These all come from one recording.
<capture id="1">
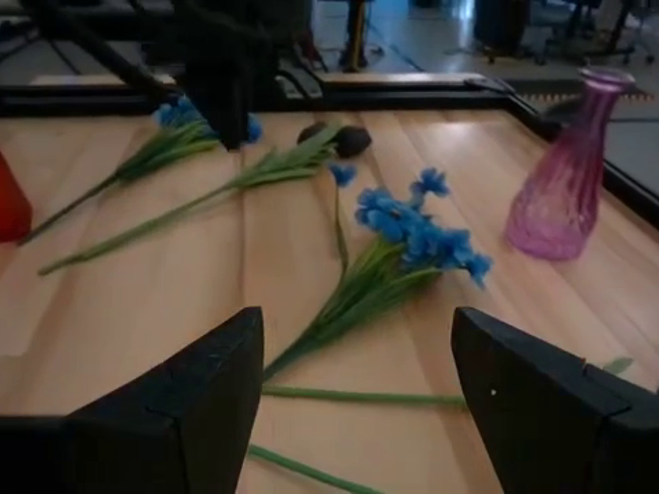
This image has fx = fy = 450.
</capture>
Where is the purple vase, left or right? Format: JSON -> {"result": "right"}
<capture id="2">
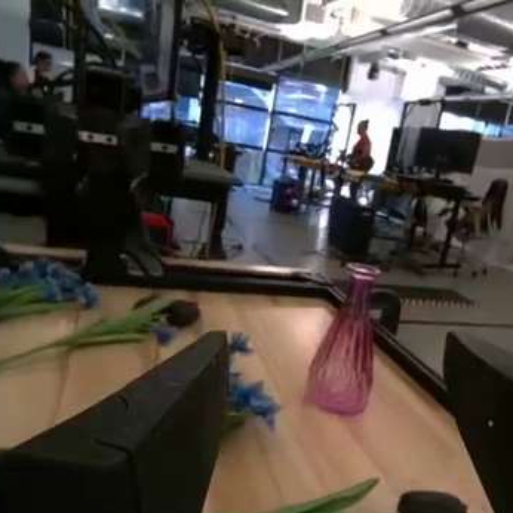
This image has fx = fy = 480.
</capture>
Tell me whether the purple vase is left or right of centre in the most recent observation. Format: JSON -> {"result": "right"}
